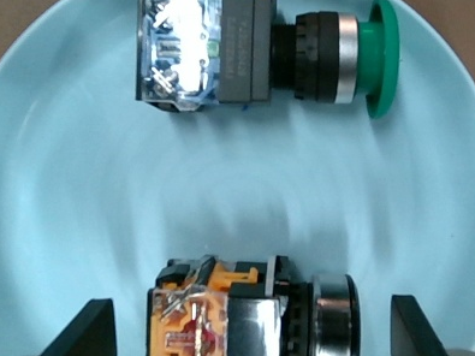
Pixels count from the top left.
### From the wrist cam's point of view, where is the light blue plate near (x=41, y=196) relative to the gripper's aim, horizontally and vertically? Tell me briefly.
It needs 8 centimeters to the left and 4 centimeters up.

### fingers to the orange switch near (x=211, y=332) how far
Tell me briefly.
Looks like 2 centimeters.

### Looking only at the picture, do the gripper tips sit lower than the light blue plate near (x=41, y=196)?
Yes.

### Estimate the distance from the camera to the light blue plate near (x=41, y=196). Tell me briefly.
I'd estimate 16 centimeters.

